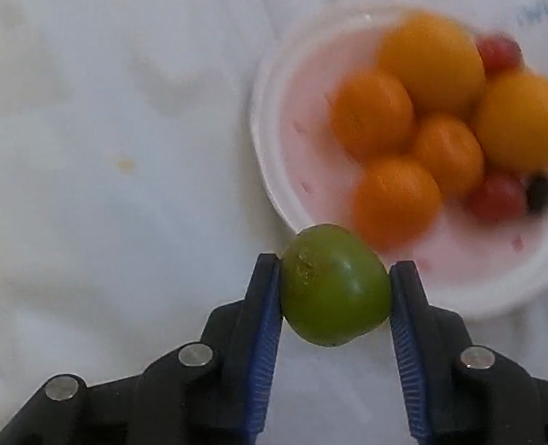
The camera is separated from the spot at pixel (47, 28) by 229 mm.
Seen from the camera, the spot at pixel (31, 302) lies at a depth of 191 mm.
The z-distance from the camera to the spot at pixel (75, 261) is 193 mm.
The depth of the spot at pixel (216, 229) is 210 mm.
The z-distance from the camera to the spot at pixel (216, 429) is 73 mm.
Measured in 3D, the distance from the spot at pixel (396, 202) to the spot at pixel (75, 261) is 149 mm.
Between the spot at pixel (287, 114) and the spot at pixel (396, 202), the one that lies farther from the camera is the spot at pixel (287, 114).
